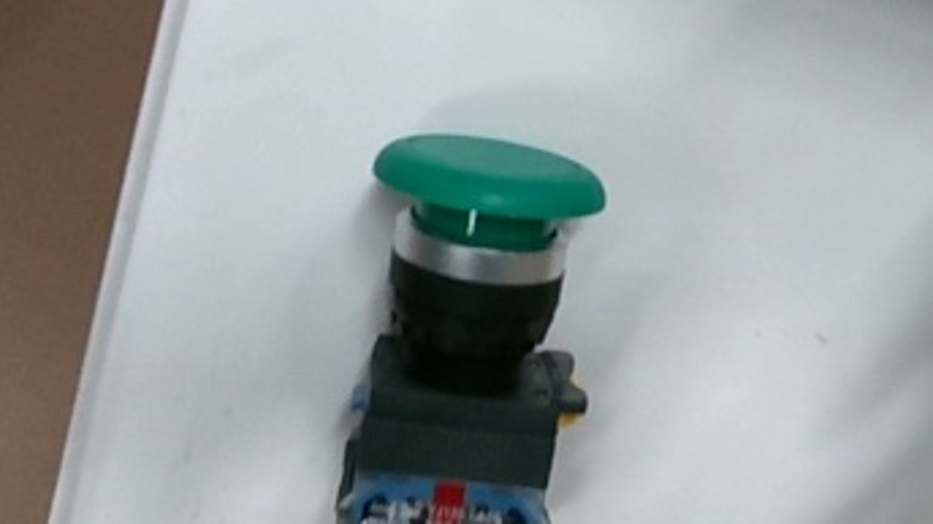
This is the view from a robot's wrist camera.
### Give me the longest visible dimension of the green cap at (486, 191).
around 40 mm

